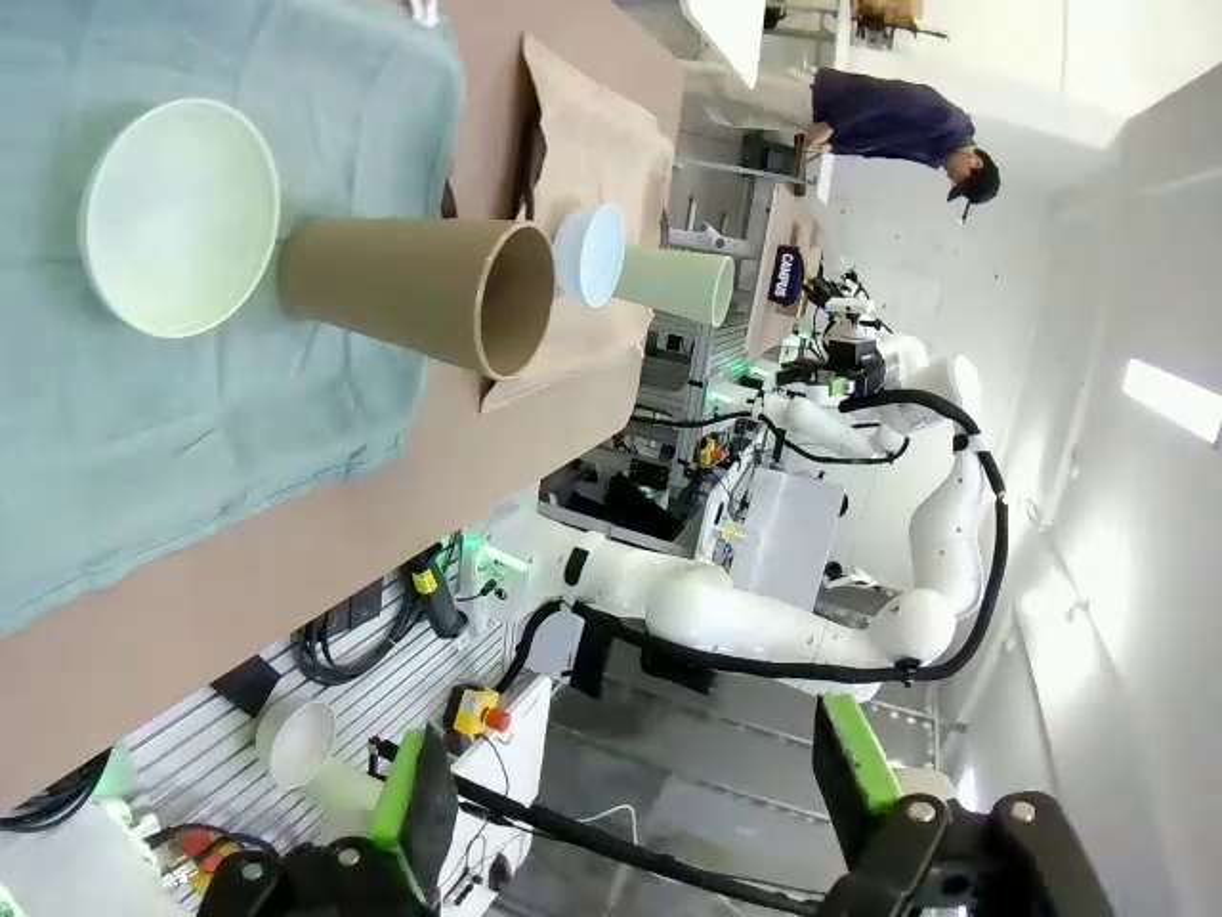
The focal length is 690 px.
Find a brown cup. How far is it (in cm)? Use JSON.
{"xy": [461, 291], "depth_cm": 33.6}
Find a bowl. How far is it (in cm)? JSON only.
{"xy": [180, 209], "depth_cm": 30.3}
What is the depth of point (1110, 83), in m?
3.23
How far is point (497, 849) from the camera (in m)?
1.31
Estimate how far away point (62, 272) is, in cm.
25.9
